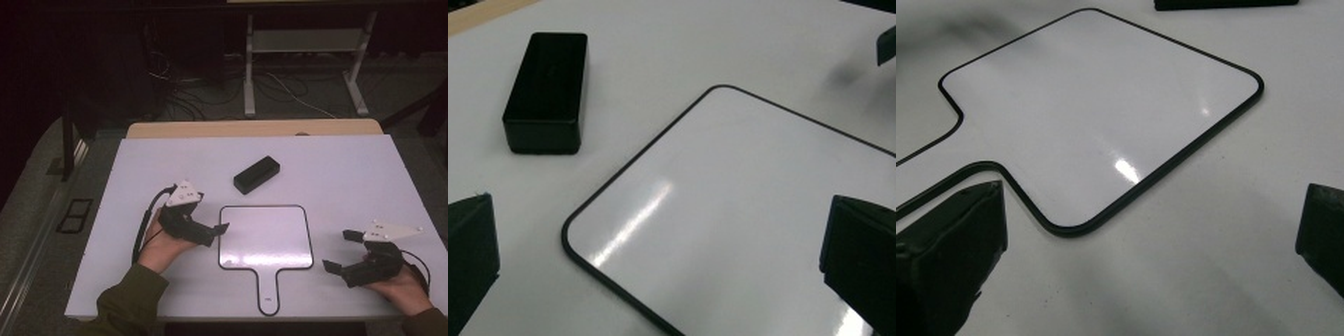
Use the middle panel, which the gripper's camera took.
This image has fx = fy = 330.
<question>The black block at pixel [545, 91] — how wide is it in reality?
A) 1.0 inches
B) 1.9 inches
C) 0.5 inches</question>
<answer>B</answer>
